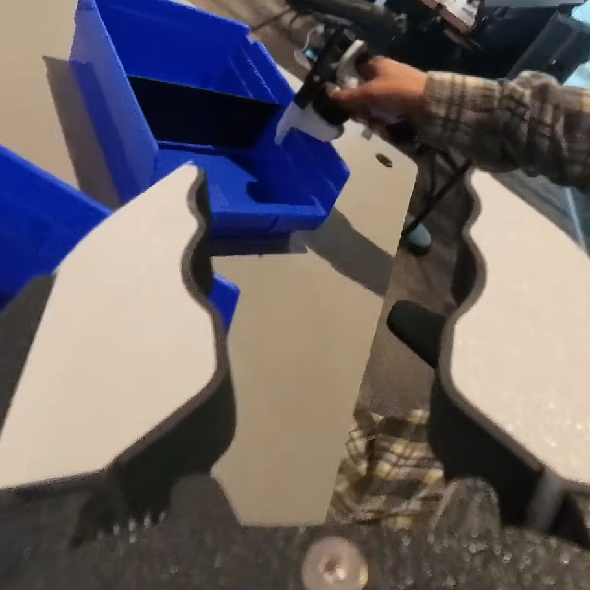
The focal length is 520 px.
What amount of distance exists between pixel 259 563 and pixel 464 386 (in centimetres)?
3.5

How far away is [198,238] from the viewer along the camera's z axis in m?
0.099

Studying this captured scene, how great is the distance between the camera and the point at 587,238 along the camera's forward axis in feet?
11.122

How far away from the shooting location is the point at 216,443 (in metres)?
0.080

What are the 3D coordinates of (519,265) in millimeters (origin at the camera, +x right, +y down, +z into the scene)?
(41, -6, 91)

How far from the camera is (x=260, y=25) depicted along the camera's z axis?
112.83 inches

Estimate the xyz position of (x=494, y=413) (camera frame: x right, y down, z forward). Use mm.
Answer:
(27, 15, 70)

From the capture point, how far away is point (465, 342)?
0.079 metres

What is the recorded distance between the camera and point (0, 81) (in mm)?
515

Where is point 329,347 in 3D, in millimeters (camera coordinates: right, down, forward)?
(36, 46, 509)

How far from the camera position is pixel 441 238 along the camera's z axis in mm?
2372

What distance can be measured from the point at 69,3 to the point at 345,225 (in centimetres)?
46.7

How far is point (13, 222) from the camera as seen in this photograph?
0.351 metres

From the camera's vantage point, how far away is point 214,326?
0.083 meters
